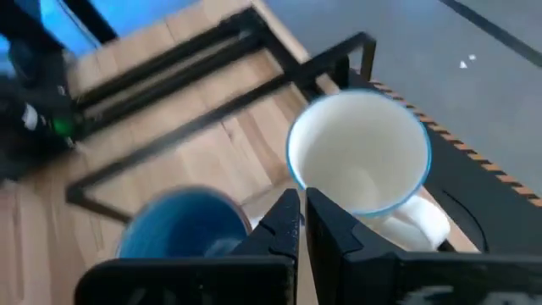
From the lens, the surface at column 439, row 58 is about 138.5 centimeters away.
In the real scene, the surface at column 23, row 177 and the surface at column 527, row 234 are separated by 138.2 centimeters, point to point.
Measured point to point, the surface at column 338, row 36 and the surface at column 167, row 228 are 161.8 centimeters apart.
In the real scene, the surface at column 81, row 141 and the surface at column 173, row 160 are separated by 15.2 centimeters, point to point.
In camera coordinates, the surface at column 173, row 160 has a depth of 36.3 centimeters.
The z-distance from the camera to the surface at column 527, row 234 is 95.2 centimeters.
